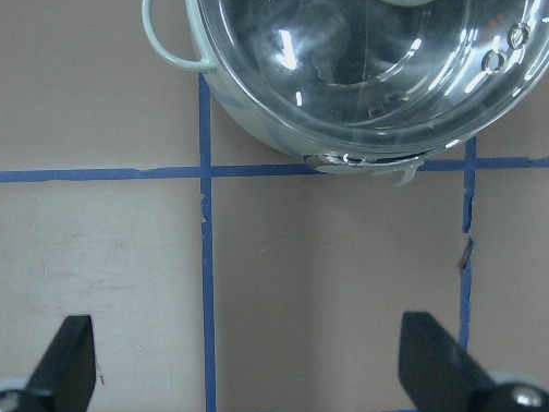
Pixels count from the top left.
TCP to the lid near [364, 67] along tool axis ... 24 centimetres
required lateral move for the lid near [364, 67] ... Right
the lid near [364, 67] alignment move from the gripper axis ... 10 centimetres to the right, 9 centimetres up
